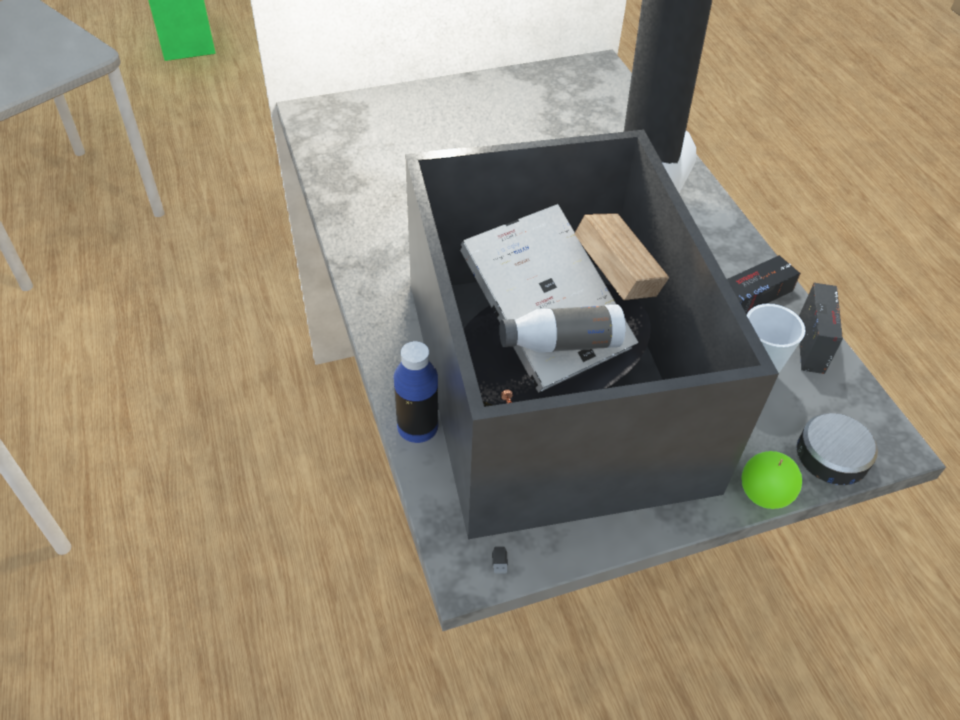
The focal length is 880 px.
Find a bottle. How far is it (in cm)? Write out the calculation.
Location: (566, 329)
Endpoints: (500, 333), (624, 325)
Apparent size = sqrt((624 - 500)^2 + (333 - 325)^2) = 124 px
Real size: about 13.8 cm
Distance = focal length * real size / apparent size = 880 * 13.8 / 124 = 97.9 cm
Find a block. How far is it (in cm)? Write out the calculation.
Location: (621, 256)
Endpoints: (587, 215), (652, 296)
Apparent size = sqrt((652 - 587)^2 + (296 - 215)^2) = 104 px
Real size: about 12.2 cm
Distance = focal length * real size / apparent size = 880 * 12.2 / 104 = 103.2 cm
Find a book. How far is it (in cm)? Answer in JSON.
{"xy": [541, 280], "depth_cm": 101.5}
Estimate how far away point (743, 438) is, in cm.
91.9
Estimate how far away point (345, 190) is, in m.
1.340
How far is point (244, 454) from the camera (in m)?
1.845
